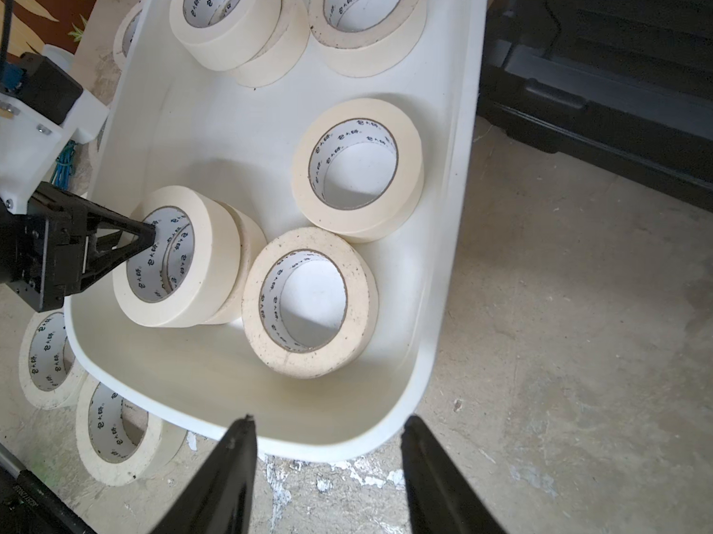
Suppose a sheet of paper hides the photo's right half. Would most of the shallow white plastic storage box near 201,133 be hidden? no
Would the shallow white plastic storage box near 201,133 mostly fit inside a crop of the image's left half? yes
